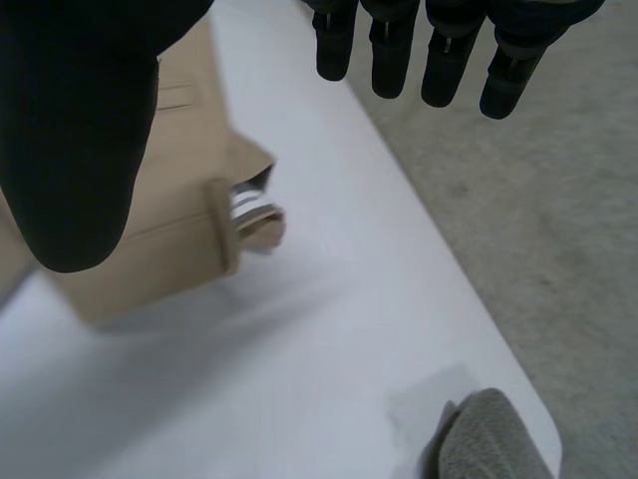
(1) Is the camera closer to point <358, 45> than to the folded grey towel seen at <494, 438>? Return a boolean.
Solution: false
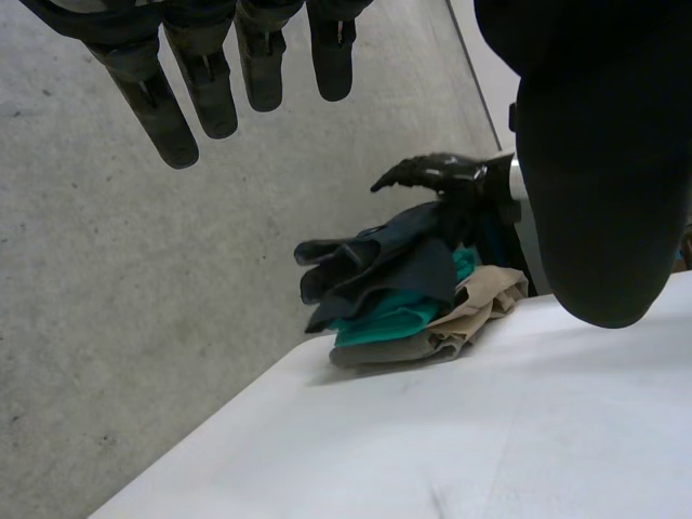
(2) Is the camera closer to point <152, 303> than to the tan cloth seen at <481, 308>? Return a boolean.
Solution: false
